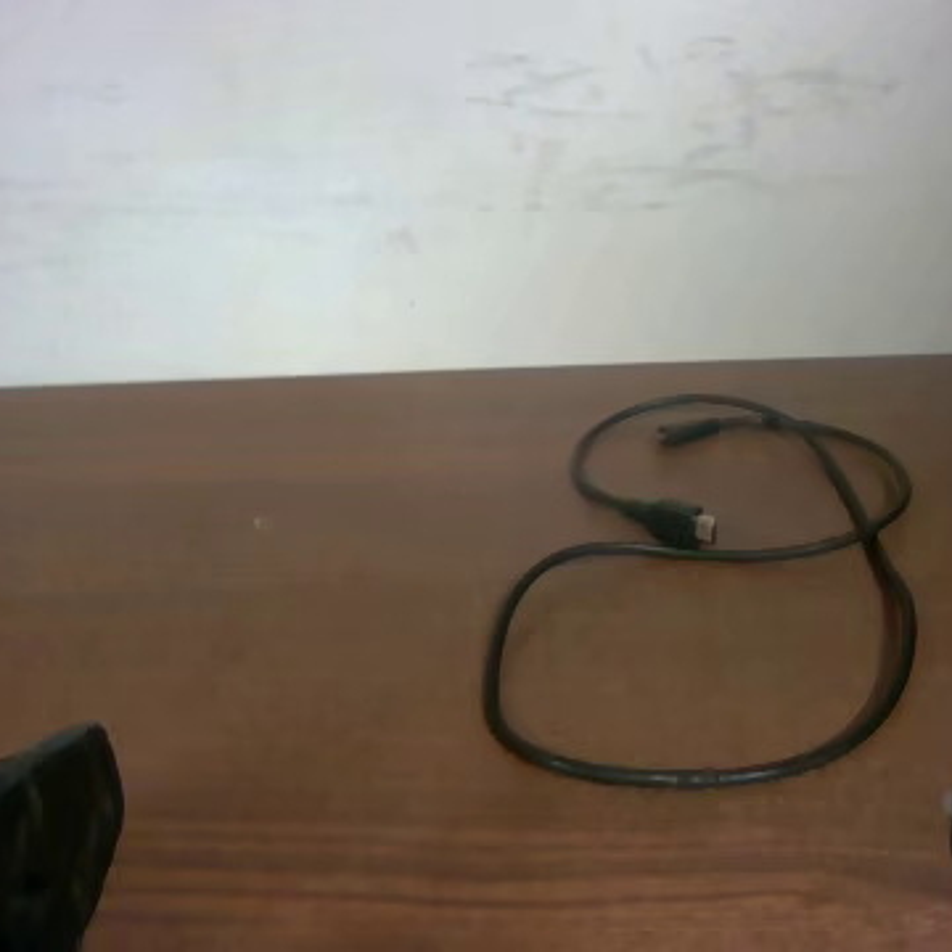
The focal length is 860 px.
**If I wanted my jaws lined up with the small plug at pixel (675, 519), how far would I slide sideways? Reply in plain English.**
For the fingers to line up with the small plug at pixel (675, 519), the hand should shift 6.3 cm to the right.

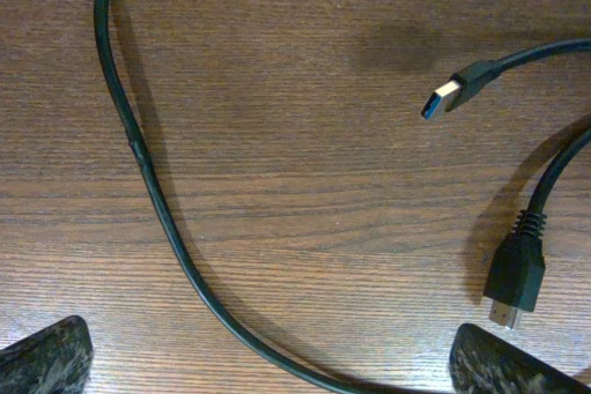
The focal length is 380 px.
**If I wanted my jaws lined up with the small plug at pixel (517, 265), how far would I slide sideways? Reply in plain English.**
For the fingers to line up with the small plug at pixel (517, 265), the hand should shift 10.4 cm to the right.

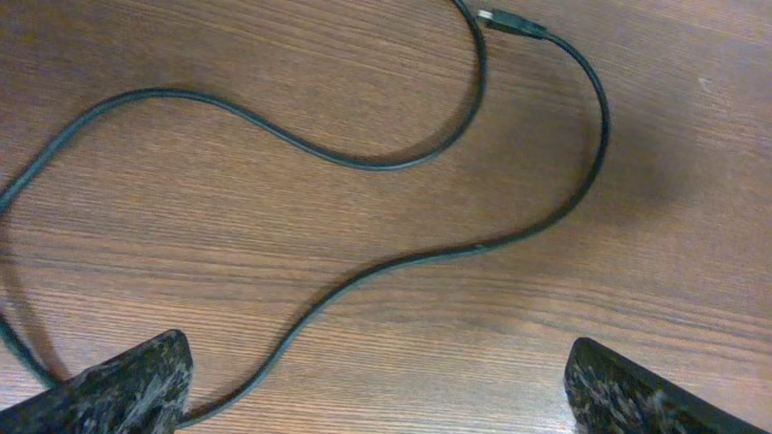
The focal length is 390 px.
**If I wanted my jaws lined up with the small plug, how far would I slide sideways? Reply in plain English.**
For the fingers to line up with the small plug, the hand should shift 8.5 cm to the right.

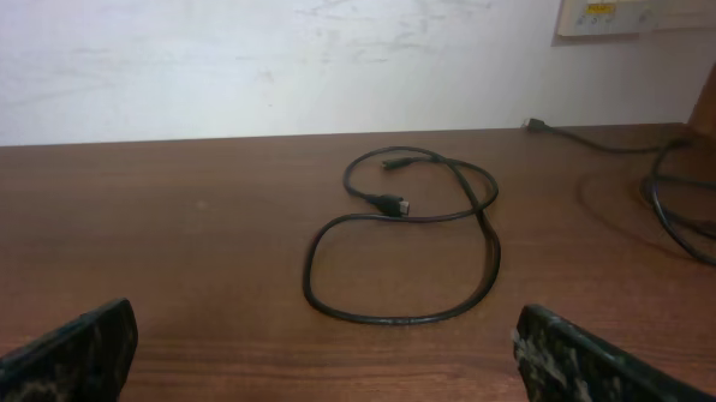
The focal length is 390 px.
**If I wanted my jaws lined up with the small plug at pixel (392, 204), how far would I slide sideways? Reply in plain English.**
For the fingers to line up with the small plug at pixel (392, 204), the hand should shift 6.7 cm to the right.

